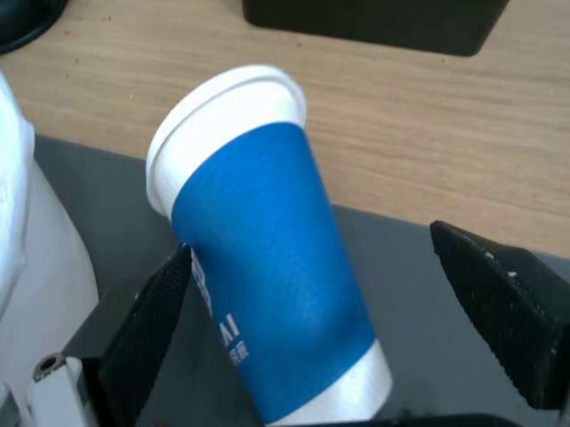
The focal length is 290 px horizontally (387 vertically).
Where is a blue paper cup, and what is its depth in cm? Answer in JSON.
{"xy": [234, 179], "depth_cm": 11.6}
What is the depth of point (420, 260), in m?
0.19
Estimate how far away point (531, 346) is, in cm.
7.2
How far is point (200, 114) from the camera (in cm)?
12.1
